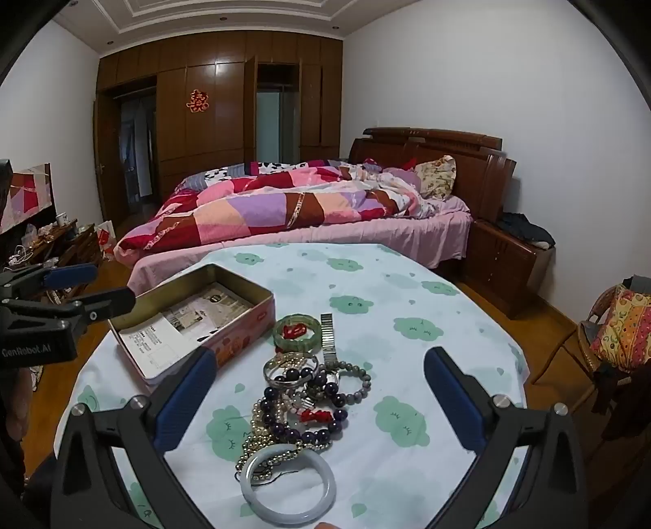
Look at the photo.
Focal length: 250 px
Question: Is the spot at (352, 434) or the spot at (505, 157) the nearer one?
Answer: the spot at (352, 434)

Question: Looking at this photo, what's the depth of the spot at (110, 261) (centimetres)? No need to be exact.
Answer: 178 centimetres

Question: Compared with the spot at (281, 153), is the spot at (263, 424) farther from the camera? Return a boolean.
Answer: false

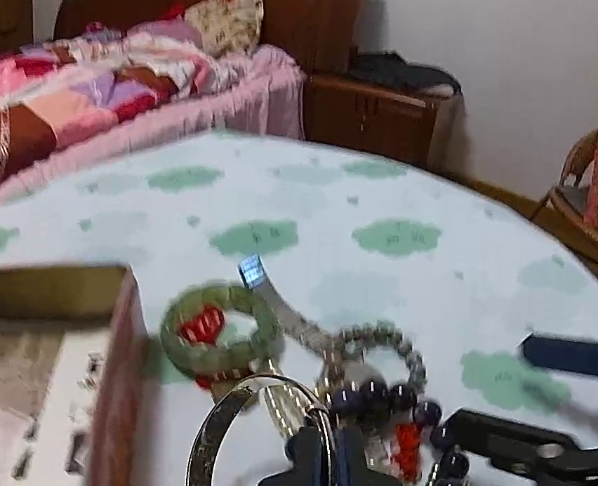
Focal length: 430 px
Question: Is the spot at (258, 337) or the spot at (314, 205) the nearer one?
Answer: the spot at (258, 337)

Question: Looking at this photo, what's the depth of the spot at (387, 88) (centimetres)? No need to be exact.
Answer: 154 centimetres

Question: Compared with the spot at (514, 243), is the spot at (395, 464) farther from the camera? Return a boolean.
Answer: false

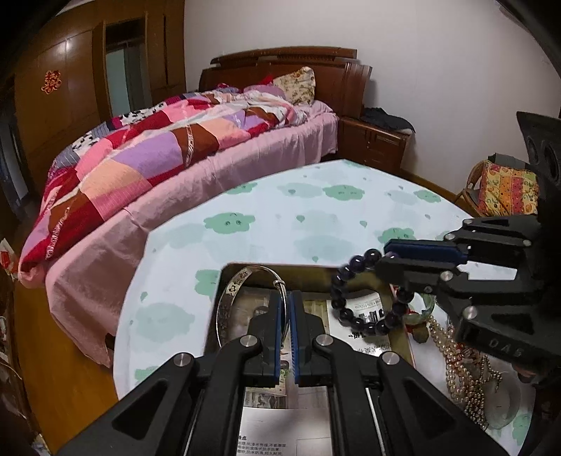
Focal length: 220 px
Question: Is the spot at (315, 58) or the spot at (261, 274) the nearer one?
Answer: the spot at (261, 274)

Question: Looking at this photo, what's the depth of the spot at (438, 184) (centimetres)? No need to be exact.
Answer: 147 centimetres

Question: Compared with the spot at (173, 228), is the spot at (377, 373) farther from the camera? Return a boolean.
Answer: false

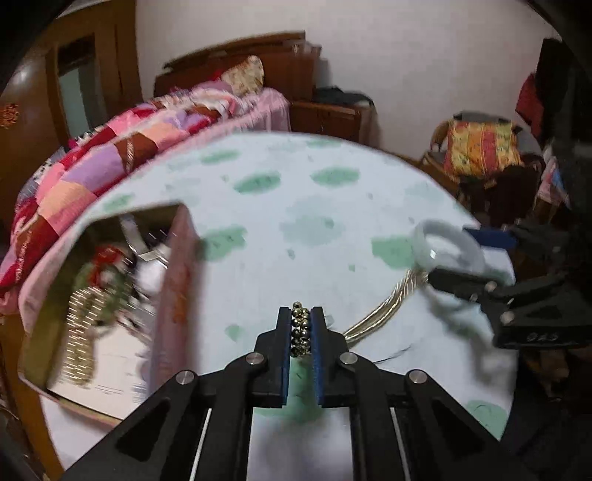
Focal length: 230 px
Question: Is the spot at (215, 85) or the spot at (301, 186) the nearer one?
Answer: the spot at (301, 186)

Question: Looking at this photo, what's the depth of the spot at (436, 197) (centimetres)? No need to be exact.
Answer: 26 centimetres

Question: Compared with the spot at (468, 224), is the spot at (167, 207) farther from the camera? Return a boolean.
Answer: false

